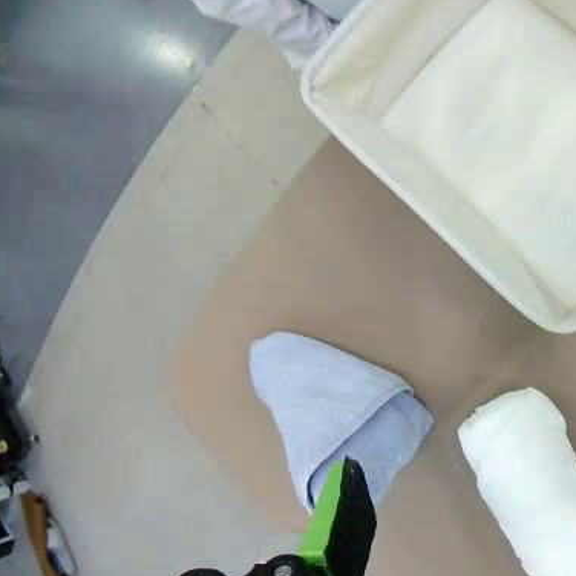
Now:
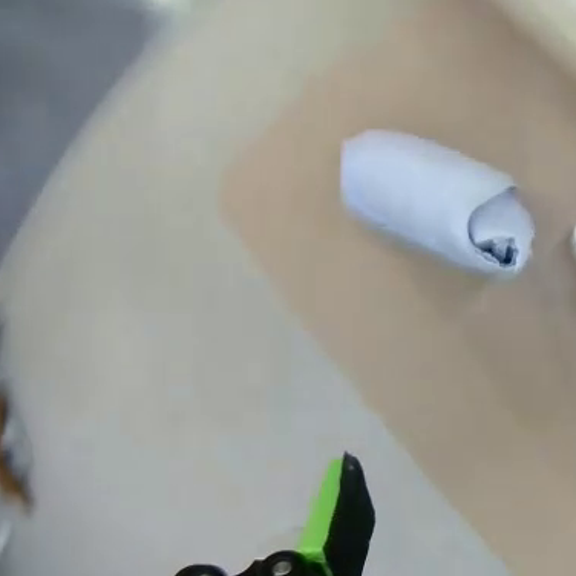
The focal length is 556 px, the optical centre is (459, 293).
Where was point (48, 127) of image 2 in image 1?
[56, 251]
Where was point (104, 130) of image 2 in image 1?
[108, 254]
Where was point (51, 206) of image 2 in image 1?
[68, 326]
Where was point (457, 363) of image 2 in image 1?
[384, 539]
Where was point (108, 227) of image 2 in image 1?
[122, 347]
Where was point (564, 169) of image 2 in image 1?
[459, 356]
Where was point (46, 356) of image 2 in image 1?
[80, 467]
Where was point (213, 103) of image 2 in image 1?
[203, 224]
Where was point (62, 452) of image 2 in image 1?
[104, 555]
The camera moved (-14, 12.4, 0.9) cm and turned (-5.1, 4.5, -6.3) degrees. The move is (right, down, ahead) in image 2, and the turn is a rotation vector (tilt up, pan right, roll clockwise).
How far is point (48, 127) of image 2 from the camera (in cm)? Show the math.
Same point in image 1: (56, 251)
Lens distortion: too large to triangulate
Depth ≈ 162.1 cm
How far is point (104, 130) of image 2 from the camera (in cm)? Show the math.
Same point in image 1: (108, 254)
Lens distortion: too large to triangulate
Depth ≈ 155.7 cm
